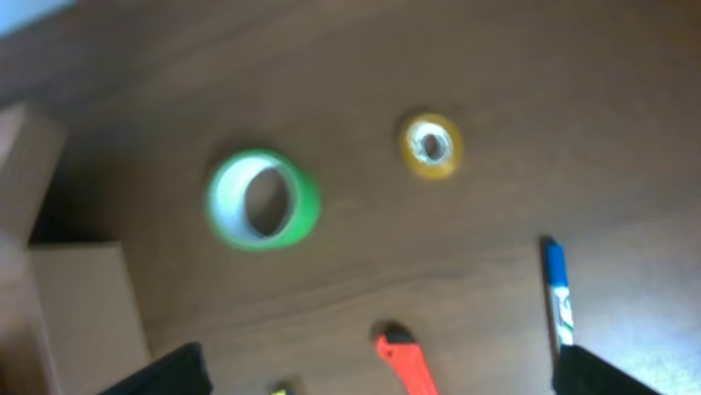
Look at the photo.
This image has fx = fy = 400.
### my fingertips and the green tape roll at 248,163, less than 20 centimetres apart?
no

### gripper has to go right for the yellow tape roll at 431,140?
yes

### With 10 centimetres more along my pointing direction, would I still be short of the yellow tape roll at 431,140?
yes

